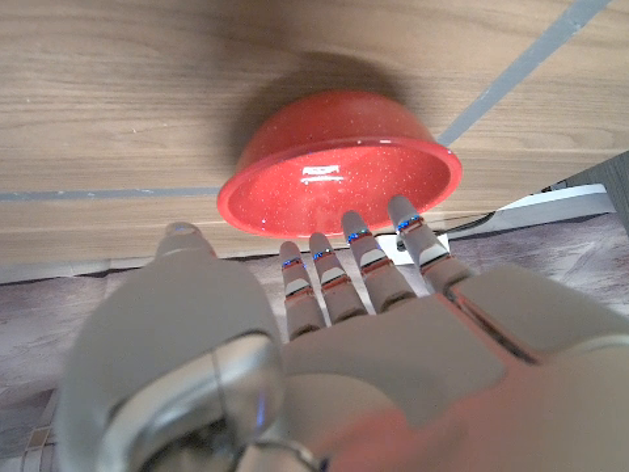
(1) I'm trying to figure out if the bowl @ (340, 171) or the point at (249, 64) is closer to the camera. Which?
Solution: The point at (249, 64)
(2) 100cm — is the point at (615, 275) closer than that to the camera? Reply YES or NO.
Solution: YES
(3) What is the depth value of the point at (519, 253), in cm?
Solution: 58.9cm
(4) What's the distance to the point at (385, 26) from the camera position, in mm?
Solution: 146mm
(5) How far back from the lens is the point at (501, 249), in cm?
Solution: 59.6cm
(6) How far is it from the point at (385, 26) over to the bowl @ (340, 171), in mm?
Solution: 116mm
